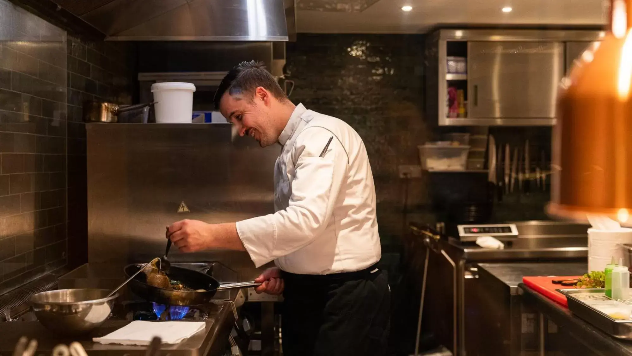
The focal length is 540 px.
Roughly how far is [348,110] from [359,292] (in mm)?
2312

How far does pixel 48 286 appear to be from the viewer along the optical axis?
7.55ft

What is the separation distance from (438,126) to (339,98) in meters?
0.75

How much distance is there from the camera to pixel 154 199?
8.61 feet

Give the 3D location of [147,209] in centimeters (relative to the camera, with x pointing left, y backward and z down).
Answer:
(81, -262, 15)

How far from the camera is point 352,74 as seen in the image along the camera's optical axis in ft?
13.2

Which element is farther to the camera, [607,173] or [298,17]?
[298,17]

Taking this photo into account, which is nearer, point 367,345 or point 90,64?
point 367,345

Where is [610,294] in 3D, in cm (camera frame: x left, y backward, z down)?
(-104, -192, 41)

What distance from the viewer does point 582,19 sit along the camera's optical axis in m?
3.66

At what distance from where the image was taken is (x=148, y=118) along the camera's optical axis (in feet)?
9.18

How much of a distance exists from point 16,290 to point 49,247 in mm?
362

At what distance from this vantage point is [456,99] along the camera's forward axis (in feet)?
12.4

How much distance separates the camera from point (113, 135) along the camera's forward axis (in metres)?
2.59

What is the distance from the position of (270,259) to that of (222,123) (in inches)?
43.1

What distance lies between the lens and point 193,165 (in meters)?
2.63

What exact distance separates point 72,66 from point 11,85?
22.5 inches

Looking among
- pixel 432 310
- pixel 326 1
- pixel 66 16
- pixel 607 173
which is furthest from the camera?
pixel 432 310

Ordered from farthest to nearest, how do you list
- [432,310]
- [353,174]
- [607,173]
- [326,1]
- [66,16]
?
[432,310], [326,1], [66,16], [353,174], [607,173]

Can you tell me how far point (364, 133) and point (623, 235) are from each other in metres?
2.09

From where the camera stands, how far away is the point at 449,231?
374cm

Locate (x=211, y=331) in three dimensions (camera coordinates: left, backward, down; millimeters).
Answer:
(305, -1595, 449)

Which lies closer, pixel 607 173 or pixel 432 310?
pixel 607 173
